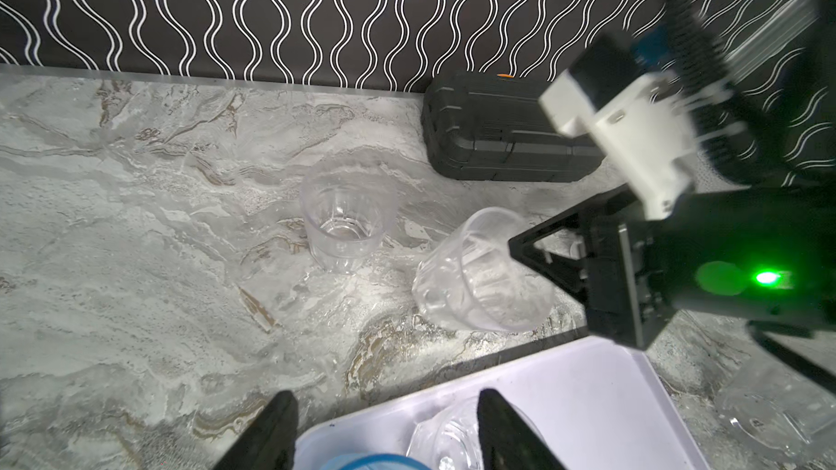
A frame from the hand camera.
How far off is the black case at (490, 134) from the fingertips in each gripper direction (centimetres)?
right by 12.0 cm, up by 1.9 cm, forward by 31.9 cm
